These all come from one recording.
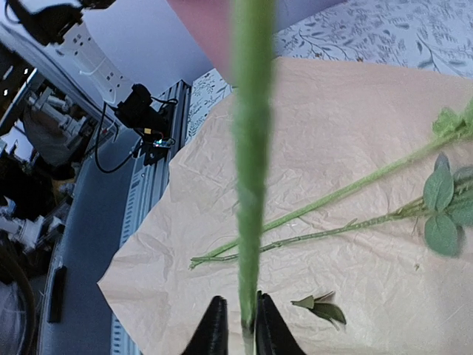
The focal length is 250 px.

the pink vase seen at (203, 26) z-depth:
392mm
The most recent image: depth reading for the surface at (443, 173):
175mm
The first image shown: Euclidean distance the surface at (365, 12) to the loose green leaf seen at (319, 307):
570mm
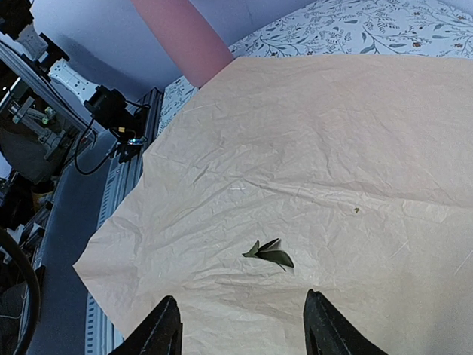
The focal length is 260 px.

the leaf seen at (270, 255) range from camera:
252mm
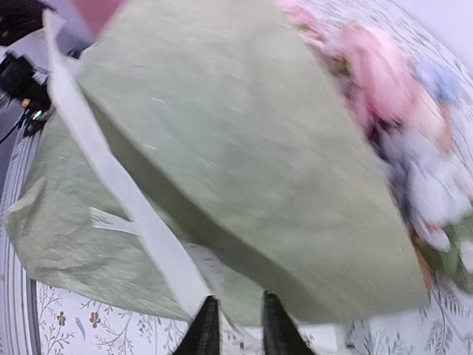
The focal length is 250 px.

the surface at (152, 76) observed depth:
99mm
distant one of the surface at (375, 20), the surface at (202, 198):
the surface at (375, 20)
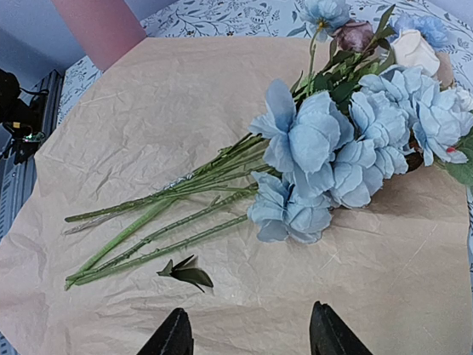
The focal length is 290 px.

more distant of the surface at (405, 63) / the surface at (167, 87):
the surface at (167, 87)
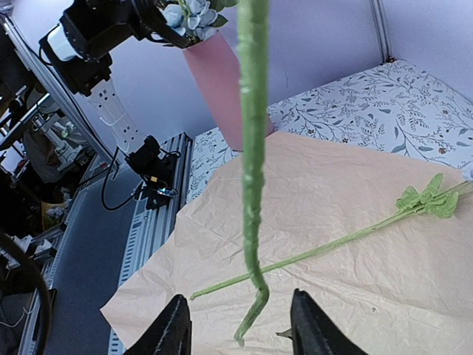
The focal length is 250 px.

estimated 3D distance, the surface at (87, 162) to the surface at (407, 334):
1477mm
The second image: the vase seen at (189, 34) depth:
460mm
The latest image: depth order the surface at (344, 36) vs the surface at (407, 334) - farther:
the surface at (344, 36)
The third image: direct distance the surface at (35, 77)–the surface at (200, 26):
610mm
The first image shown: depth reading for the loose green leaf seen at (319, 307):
209mm
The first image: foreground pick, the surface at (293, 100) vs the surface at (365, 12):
the surface at (293, 100)
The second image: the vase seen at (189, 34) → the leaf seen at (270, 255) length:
441mm
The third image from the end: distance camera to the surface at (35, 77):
435mm
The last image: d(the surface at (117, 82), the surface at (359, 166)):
708mm
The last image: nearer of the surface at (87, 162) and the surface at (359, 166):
the surface at (359, 166)
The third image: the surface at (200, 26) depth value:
87mm
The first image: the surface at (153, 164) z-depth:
529mm
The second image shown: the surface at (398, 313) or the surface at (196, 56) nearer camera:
the surface at (398, 313)
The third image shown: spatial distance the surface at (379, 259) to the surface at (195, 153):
101mm
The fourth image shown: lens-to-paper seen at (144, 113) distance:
374mm
